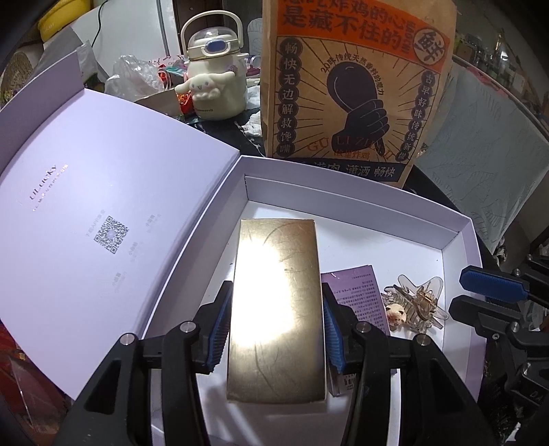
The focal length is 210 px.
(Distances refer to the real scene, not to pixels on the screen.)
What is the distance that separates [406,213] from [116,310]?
222 mm

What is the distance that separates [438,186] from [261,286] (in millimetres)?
728

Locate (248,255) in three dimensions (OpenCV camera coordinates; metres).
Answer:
(-0.012, 0.011, 0.103)

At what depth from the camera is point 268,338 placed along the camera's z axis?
8.2 cm

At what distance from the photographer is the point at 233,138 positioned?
278 mm

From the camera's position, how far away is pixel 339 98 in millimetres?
127

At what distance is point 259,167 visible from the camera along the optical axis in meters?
0.17

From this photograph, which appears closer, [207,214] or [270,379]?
[270,379]

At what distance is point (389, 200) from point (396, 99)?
0.09 metres

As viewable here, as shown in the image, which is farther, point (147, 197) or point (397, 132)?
point (397, 132)

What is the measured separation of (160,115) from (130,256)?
0.12 metres

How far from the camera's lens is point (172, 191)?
12.7cm

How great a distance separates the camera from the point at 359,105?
0.13 metres

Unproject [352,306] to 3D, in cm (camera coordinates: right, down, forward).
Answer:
(5.5, 5.2, 13.4)

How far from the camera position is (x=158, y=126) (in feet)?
0.46

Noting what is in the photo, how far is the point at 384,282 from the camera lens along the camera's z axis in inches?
6.24

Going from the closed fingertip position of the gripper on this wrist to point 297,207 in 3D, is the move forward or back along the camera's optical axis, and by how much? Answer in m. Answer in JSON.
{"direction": "forward", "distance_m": 0.064}

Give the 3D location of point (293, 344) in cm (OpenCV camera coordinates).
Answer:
(0.8, 4.8, 8.1)

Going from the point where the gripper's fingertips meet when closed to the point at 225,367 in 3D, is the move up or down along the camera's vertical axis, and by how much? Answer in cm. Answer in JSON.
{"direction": "down", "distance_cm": 6.3}

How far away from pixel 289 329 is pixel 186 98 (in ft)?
1.19

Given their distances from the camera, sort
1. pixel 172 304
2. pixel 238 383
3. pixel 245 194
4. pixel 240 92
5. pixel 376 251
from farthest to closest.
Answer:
pixel 240 92 → pixel 245 194 → pixel 376 251 → pixel 172 304 → pixel 238 383

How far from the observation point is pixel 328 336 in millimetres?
85

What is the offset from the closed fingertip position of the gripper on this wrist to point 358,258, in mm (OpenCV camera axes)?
(73, -12, 41)

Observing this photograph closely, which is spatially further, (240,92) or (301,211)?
(240,92)

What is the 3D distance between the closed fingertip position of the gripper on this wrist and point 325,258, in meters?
0.06

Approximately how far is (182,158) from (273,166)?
0.239 ft

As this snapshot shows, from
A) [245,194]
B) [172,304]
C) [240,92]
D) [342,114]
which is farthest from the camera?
[240,92]
